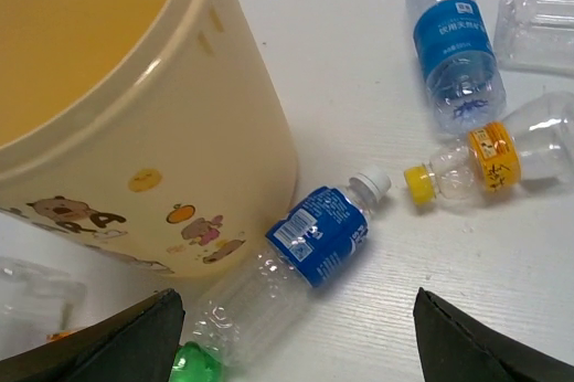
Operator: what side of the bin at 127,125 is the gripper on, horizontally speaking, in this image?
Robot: right
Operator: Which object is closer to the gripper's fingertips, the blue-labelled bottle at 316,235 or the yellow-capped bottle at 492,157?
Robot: blue-labelled bottle
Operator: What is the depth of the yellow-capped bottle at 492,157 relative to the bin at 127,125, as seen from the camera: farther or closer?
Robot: farther
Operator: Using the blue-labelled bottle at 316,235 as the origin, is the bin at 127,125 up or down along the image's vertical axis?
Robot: up
